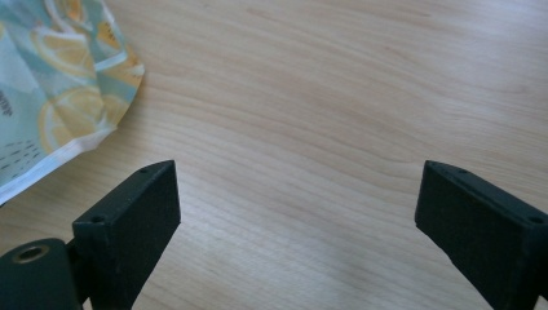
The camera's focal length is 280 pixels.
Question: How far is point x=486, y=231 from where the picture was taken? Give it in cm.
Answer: 7 cm

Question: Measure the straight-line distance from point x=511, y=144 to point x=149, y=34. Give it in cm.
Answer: 26 cm

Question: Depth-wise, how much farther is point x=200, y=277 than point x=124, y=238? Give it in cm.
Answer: 6 cm

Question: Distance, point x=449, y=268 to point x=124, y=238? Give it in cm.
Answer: 14 cm

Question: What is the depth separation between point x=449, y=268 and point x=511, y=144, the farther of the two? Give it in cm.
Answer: 4 cm

